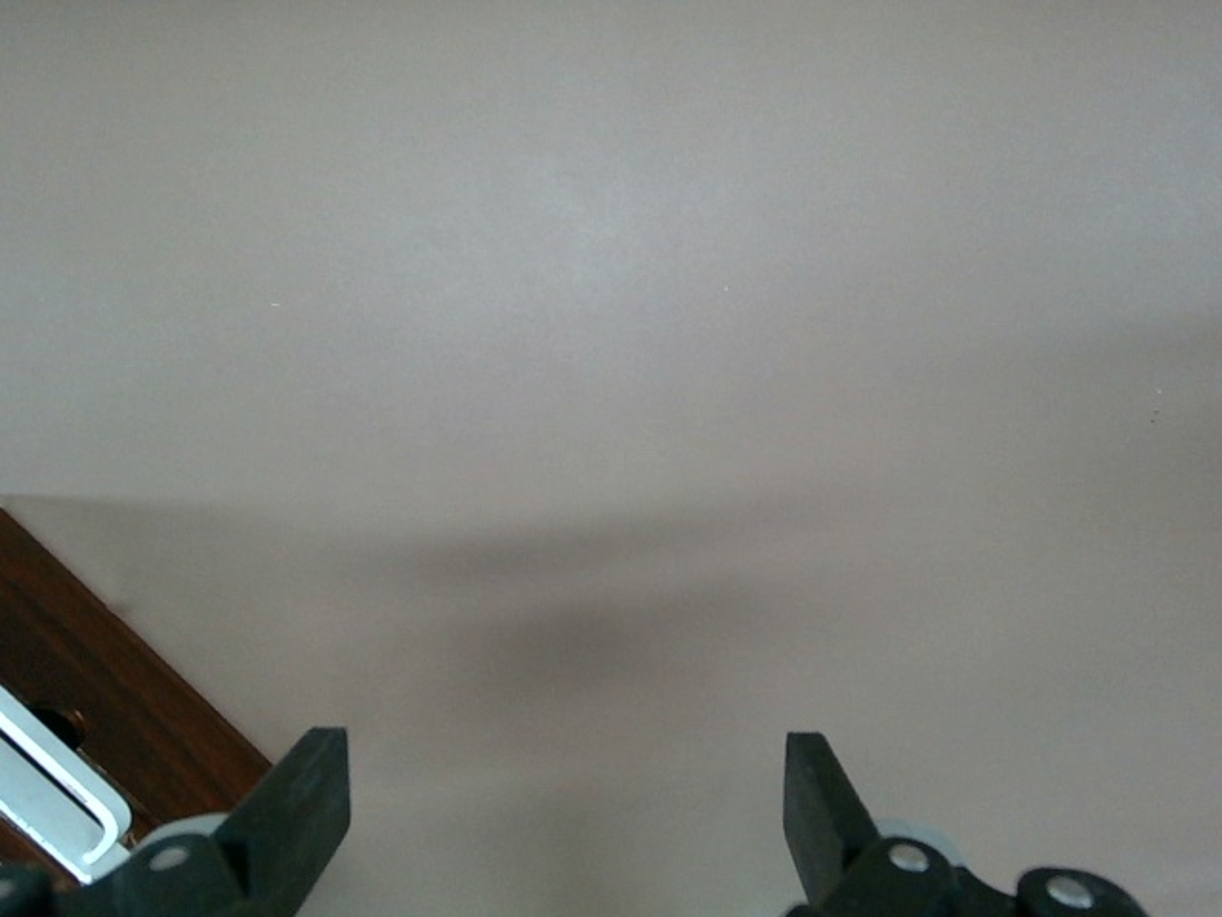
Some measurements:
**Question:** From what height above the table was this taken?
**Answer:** around 22.1 inches

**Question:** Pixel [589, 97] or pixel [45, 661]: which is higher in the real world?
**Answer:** pixel [45, 661]

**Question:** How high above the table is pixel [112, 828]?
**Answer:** around 6.6 inches

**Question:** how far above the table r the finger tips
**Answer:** around 16.2 inches

